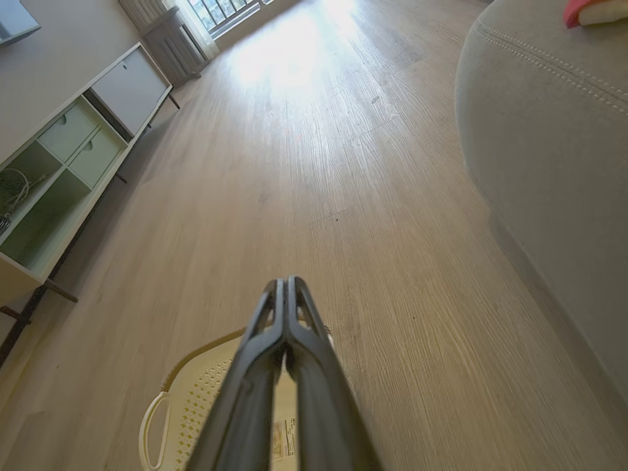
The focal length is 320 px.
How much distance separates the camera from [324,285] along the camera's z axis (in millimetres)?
692

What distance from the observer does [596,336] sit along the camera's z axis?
1.044 ft

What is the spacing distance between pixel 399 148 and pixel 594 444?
696mm

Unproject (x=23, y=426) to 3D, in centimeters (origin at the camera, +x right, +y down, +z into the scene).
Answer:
(-85.8, 56.8, 85.5)

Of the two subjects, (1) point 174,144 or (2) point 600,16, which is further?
(1) point 174,144

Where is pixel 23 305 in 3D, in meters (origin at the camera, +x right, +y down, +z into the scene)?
(-1.303, 0.315, 1.311)

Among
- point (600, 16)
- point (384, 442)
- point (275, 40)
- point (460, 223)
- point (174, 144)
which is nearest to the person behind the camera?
point (600, 16)

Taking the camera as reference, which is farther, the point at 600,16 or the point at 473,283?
the point at 473,283

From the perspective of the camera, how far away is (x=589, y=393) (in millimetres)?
406

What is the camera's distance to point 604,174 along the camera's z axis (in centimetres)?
23.7

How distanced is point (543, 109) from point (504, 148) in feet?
0.266

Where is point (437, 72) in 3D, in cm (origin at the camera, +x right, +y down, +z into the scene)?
(38.3, -51.0, 104.3)

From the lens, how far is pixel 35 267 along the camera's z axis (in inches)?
44.19

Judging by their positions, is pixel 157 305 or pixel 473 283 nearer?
pixel 473 283

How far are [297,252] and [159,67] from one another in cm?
320.5

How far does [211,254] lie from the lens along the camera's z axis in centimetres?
96.3

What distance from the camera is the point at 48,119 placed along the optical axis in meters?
1.308

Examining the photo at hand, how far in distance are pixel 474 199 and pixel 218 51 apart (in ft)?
11.503

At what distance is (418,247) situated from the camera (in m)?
0.648

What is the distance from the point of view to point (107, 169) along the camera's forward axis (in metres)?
1.561

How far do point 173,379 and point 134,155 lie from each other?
2.263m

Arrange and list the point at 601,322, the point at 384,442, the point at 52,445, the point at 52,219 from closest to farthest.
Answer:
the point at 601,322
the point at 384,442
the point at 52,445
the point at 52,219

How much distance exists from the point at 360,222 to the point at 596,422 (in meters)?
0.501
